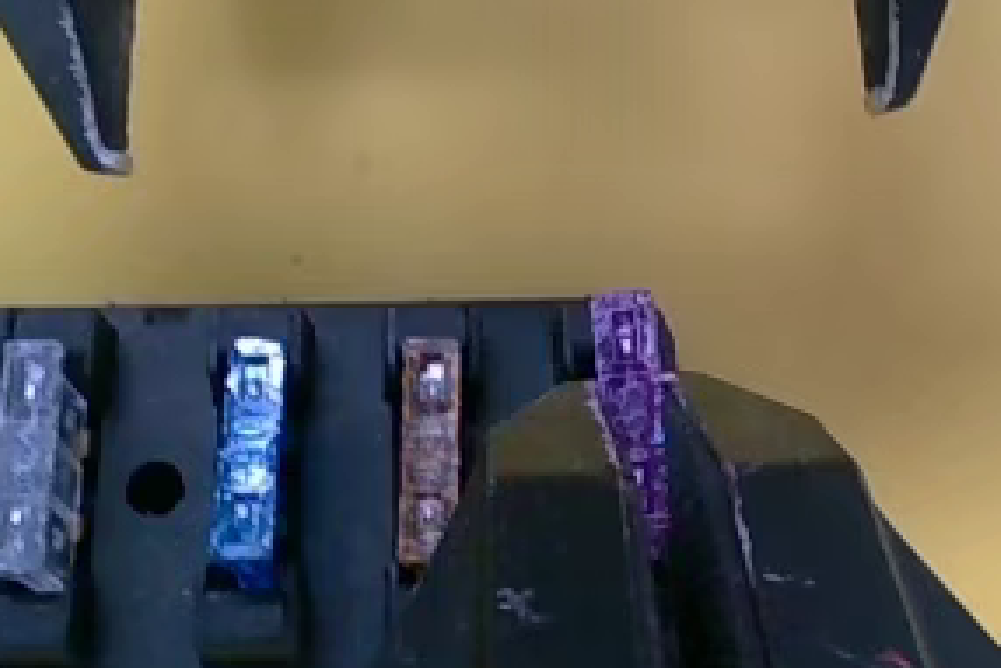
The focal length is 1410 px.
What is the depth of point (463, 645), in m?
0.069
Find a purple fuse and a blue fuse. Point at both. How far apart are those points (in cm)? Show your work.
Purple fuse: at (624, 316), depth ≈ 11.5 cm
Blue fuse: at (250, 449), depth ≈ 10.7 cm
Gap across the image ≈ 3.1 cm
Depth gap = 11.5 − 10.7 = 0.8 cm
Total distance = √(gap across the image² + depth gap²) = √(3.1² + 0.8²) = 3.2 cm
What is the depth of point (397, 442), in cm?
11.5
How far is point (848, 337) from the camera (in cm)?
14.6
